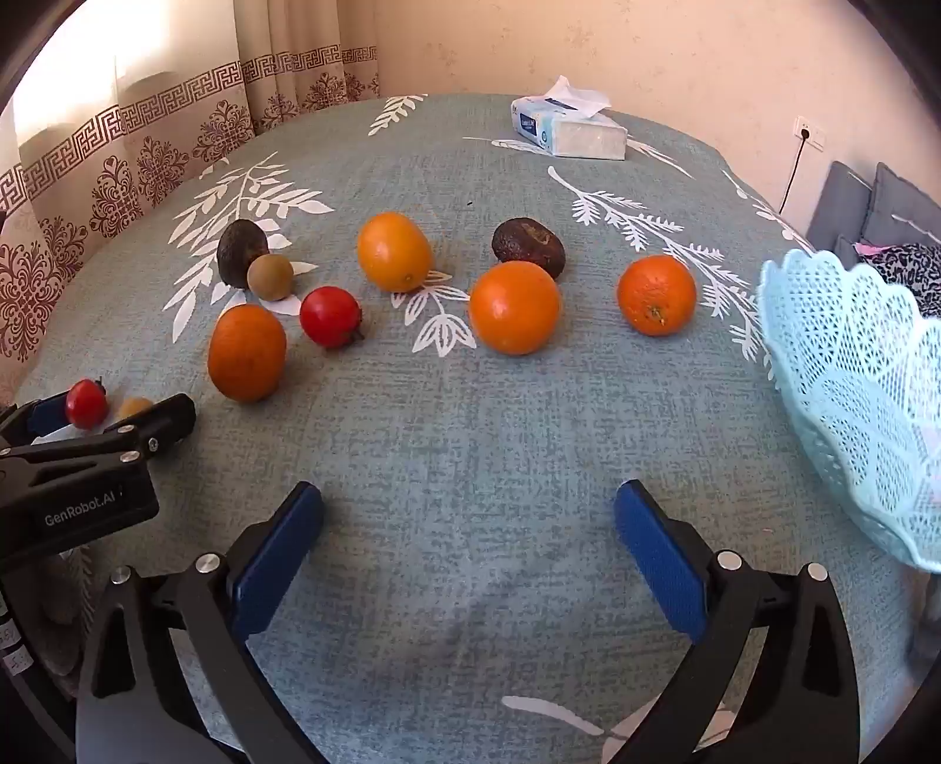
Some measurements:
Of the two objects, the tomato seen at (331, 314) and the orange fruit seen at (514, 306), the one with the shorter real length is the tomato.
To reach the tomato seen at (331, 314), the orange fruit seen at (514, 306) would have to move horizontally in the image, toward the left.
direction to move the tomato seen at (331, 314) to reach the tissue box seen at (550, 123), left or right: right
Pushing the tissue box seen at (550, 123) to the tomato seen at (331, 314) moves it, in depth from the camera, closer
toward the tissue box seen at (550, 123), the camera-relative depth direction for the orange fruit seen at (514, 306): farther
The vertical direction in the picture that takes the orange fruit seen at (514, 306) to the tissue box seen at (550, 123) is up.
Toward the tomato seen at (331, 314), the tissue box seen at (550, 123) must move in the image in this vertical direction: down.
